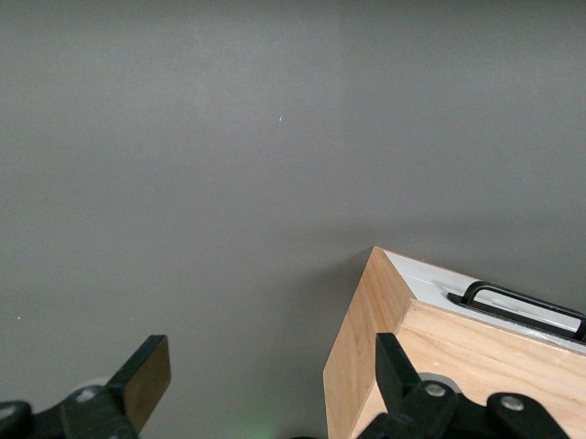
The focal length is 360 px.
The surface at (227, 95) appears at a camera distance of 53.5 cm.
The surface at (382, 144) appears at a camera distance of 54.9 cm.
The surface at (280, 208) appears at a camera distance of 57.5 cm.
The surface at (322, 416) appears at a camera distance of 66.9 cm.
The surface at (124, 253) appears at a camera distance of 59.8 cm.
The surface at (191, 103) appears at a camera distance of 53.9 cm.
